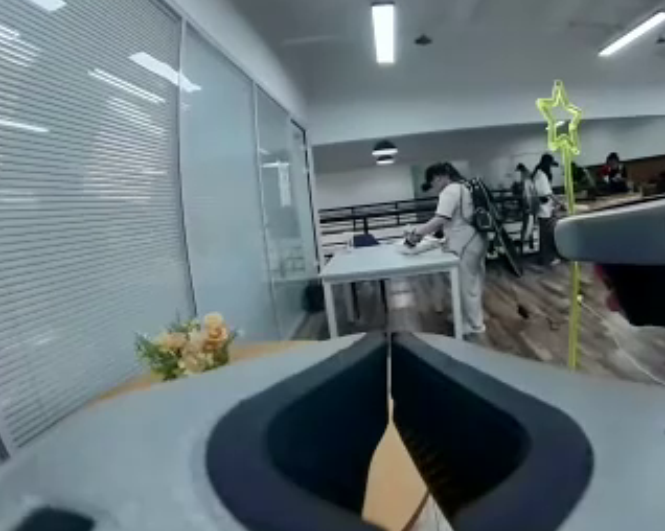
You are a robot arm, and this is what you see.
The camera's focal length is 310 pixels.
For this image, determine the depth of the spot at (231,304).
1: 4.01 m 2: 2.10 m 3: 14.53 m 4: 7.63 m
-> 2
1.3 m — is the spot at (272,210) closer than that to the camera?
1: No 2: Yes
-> 1
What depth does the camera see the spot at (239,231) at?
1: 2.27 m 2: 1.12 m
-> 1
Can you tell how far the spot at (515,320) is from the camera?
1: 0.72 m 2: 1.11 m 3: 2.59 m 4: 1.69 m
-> 3
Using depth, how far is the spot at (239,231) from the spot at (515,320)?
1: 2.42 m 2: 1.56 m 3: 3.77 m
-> 1
